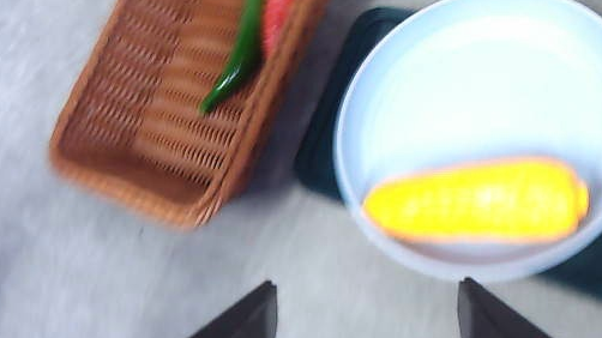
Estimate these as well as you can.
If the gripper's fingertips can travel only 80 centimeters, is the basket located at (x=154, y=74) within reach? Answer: yes
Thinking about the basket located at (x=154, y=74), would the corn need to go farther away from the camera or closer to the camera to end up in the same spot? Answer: farther
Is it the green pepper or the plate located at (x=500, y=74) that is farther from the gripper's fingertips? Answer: green pepper
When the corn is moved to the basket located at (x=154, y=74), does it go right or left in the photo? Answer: left
